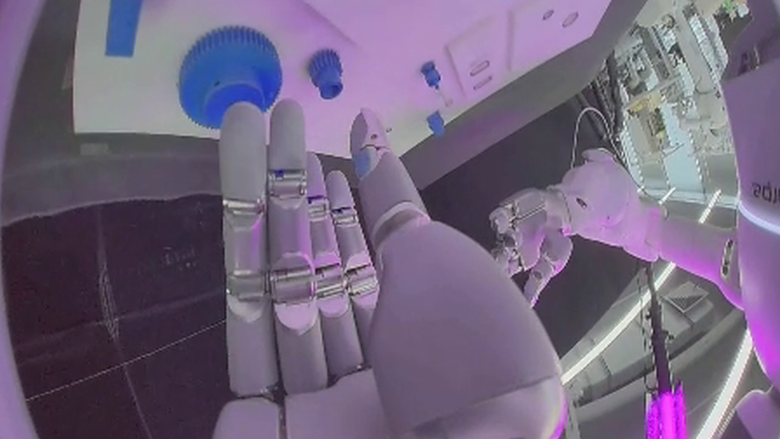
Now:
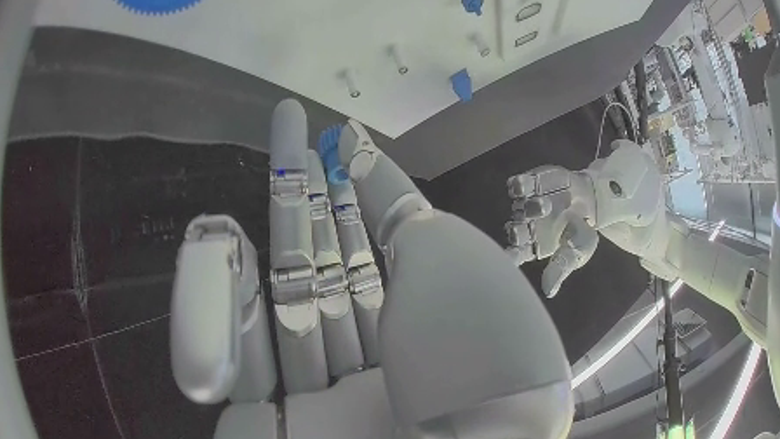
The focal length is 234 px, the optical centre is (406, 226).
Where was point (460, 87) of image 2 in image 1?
[434, 124]
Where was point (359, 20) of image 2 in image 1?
[353, 105]
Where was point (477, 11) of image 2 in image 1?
[436, 85]
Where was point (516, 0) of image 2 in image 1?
[468, 65]
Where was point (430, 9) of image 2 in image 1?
[403, 87]
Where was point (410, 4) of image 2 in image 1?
[387, 88]
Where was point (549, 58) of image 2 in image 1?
[508, 86]
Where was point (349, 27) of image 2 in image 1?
[346, 111]
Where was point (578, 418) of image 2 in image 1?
[586, 402]
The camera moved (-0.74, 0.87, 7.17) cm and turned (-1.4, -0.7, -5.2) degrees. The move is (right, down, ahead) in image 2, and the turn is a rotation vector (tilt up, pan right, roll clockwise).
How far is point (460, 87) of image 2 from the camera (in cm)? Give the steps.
Same point in image 1: (434, 124)
Lens distortion: too large to triangulate
Depth ≈ 22.3 cm
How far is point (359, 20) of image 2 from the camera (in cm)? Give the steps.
Same point in image 1: (353, 105)
Lens distortion: too large to triangulate
Depth ≈ 12.6 cm
